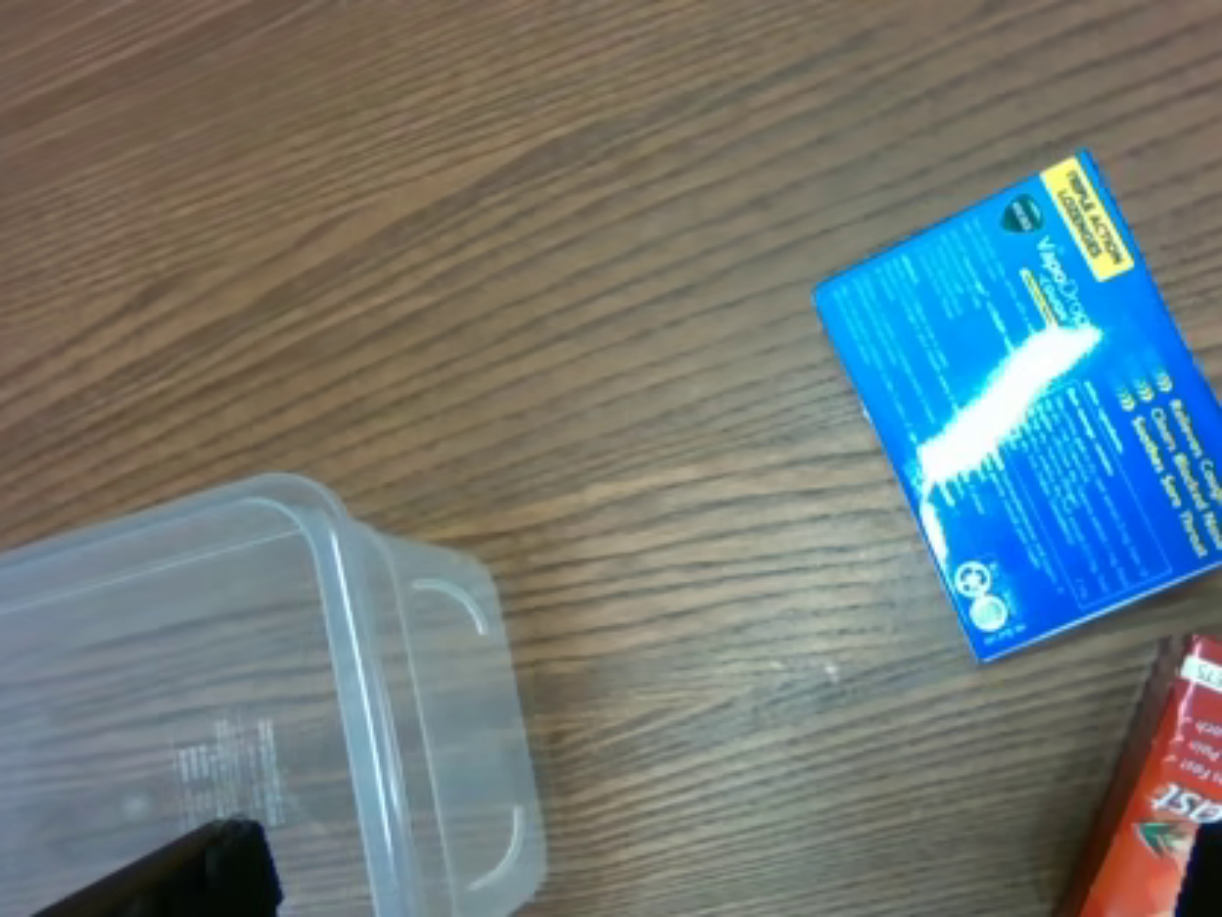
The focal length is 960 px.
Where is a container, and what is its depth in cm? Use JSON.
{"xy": [215, 659], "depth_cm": 33.0}
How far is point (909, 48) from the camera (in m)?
0.29
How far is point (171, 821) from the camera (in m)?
0.33
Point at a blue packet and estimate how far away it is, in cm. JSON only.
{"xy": [1085, 483], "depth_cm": 24.1}
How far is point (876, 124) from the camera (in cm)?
29.5
